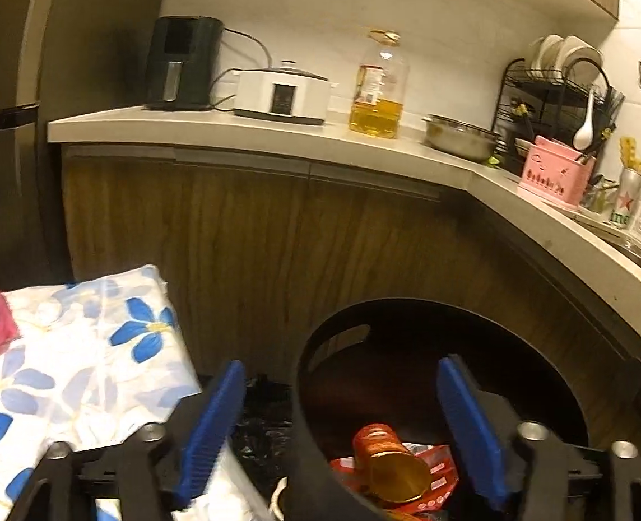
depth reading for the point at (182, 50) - 33 inches.
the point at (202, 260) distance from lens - 31 inches.
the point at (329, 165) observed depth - 28 inches.
